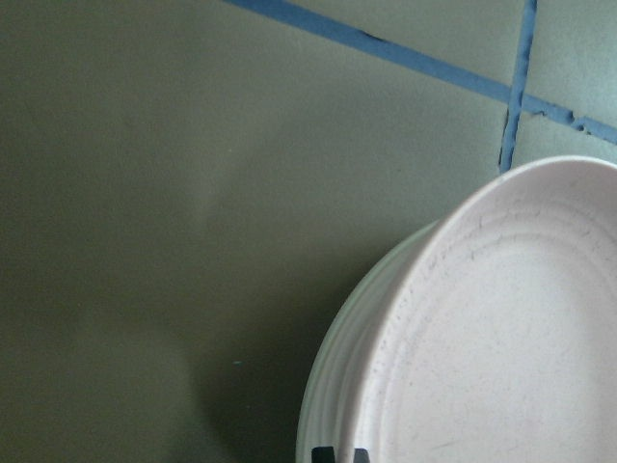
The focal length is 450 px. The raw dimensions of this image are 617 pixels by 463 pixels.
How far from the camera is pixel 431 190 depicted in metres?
0.24

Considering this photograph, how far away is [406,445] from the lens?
191mm

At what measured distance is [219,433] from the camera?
0.653 ft

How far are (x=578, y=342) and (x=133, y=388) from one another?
21.9 centimetres

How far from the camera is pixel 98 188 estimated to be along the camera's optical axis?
0.18 metres

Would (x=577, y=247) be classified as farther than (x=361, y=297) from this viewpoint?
Yes

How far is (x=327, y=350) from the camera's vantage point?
0.17 metres

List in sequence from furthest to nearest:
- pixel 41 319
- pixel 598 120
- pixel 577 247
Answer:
pixel 598 120
pixel 577 247
pixel 41 319

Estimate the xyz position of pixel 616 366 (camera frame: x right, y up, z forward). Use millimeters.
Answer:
(166, -71, 241)

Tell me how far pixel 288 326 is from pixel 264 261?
33mm

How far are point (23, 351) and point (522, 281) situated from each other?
0.721 feet

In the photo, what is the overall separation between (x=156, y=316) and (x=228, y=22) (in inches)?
5.09

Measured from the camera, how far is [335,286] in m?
0.22

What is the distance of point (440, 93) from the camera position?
0.24 meters

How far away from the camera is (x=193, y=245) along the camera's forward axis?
0.19 metres

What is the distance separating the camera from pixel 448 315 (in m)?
0.20

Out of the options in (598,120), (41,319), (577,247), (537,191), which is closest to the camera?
(41,319)

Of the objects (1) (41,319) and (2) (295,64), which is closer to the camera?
(1) (41,319)

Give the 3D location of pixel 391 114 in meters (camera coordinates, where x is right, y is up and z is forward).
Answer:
(0.042, 0.061, 0.229)

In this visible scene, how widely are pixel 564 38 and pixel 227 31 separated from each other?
8.36 inches

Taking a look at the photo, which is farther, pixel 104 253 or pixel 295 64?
pixel 295 64

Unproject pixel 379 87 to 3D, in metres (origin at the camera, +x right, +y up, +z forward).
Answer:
(0.035, 0.074, 0.226)
